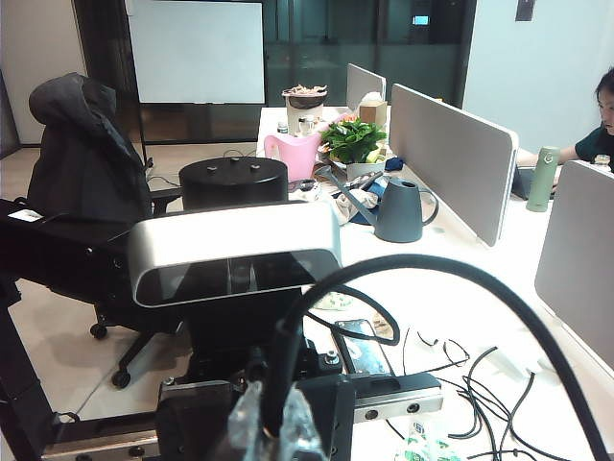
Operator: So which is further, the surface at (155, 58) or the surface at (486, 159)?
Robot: The surface at (155, 58) sits farther back.
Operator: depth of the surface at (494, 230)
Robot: Maybe 1.22 m.
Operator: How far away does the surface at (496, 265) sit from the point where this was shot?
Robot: Roughly 1.19 m from the viewpoint.
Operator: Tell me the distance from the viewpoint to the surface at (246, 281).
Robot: About 0.15 m.
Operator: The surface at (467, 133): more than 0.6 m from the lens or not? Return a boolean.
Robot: True
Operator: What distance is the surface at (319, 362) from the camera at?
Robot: Somewhere near 0.21 m.
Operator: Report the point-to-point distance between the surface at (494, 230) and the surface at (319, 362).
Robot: Straight line: 1.13 m.
